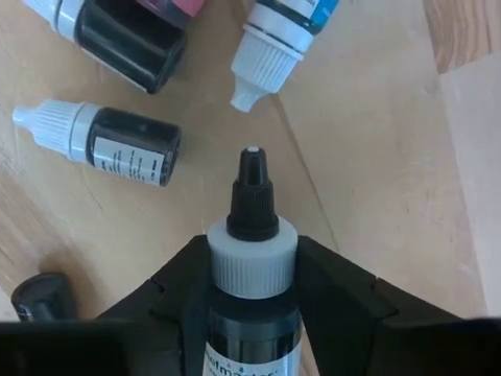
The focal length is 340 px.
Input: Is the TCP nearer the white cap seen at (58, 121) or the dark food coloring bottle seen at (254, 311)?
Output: the dark food coloring bottle
